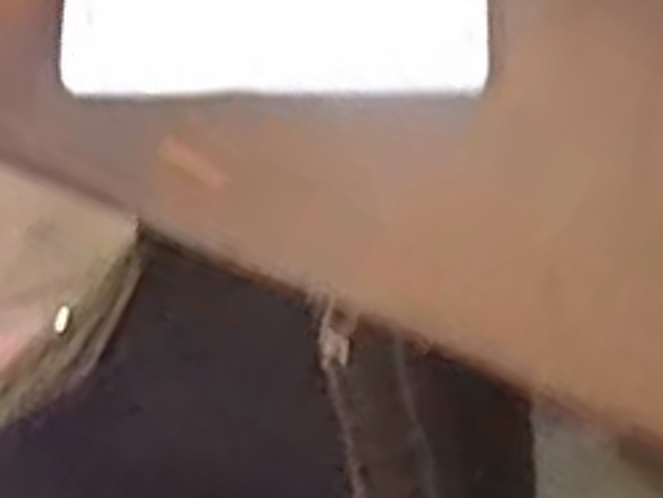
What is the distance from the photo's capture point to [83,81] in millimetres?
463

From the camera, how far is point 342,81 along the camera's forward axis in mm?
466

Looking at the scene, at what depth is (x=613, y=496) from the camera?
3.796 ft

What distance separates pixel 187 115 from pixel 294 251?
2.12 inches

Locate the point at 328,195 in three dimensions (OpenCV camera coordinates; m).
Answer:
(-0.001, -0.017, 0.467)

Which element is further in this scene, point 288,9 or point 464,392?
point 464,392

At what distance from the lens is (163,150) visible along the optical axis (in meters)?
0.469

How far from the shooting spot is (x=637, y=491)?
3.775ft

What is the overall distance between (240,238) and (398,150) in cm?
5.6

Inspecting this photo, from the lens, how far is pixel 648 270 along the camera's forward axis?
17.82 inches

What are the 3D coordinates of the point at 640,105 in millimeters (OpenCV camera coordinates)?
(94, -44, 455)

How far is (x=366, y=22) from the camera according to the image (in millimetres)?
468

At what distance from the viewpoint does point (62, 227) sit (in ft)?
3.540

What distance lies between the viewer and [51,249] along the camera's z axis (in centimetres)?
106.3

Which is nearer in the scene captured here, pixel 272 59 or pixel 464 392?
pixel 272 59

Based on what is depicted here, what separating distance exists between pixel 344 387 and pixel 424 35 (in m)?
0.194

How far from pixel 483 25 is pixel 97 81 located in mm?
121

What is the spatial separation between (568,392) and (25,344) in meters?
0.478

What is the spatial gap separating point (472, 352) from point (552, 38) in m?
0.100

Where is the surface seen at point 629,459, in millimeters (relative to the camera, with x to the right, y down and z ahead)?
(227, 159, 1151)
